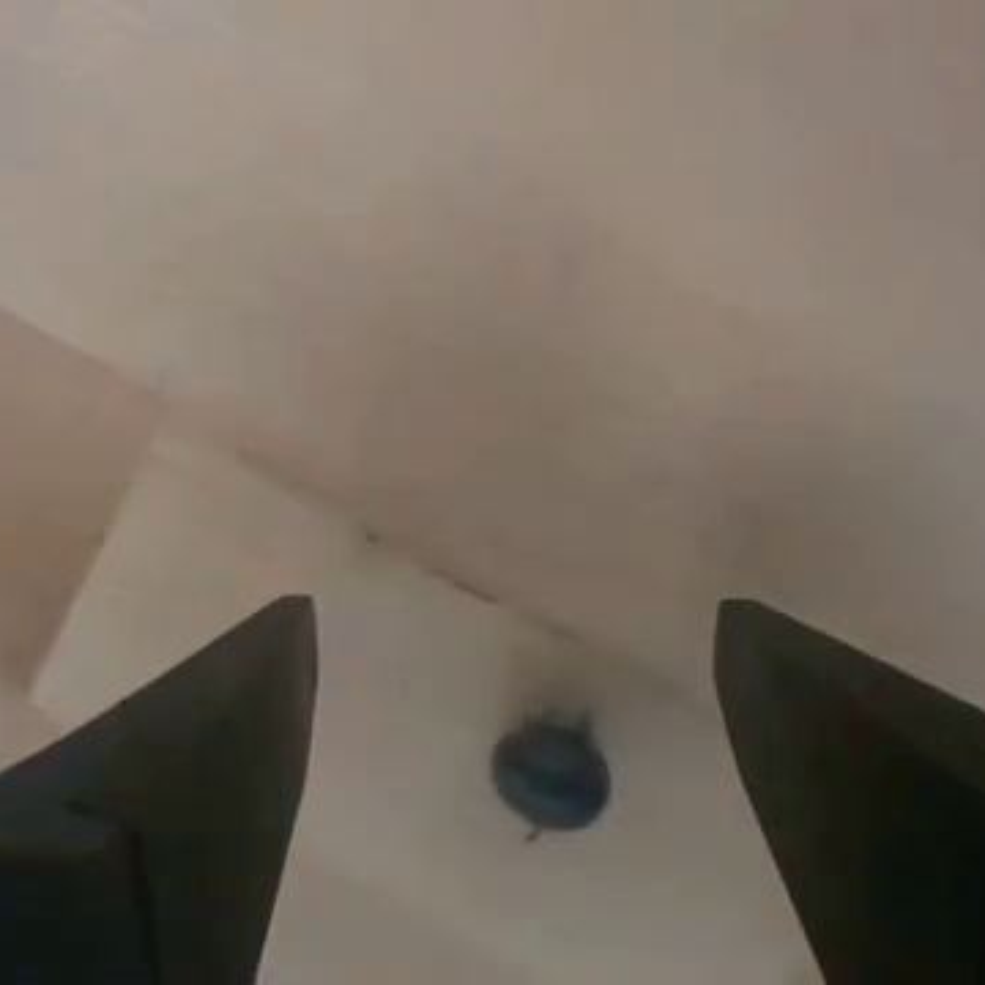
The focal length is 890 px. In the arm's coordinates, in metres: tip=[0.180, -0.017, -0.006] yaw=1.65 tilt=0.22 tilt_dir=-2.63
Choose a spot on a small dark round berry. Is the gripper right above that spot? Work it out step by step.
Small dark round berry: at (548, 775)
Spot straight below the gripper: (536, 616)
Gap right in the picture ≈ 0.002 m
Gap up in the picture ≈ -0.021 m
Picture right, in the arm's axes = (cos(yaw), sin(yaw)) = (cos(1.65), sin(1.65)) = (-0.079, 0.997)
Picture up, in the arm's axes = (-sin(yaw), cos(yaw)) = (-0.997, -0.079)
Move = gap right × picture right + gap up × picture up = 0.002 × (-0.079, 0.997) + (-0.021) × (-0.997, -0.079) = (0.021, 0.004) m
Goal = tip + move = (0.180, -0.017) + (0.021, 0.004) = (0.201, -0.013) m
Distance to move = √(0.021² + 0.004²) = 0.021 m
Lined up (within 0.02 m)? 0.021 ≥ 0.02, so no
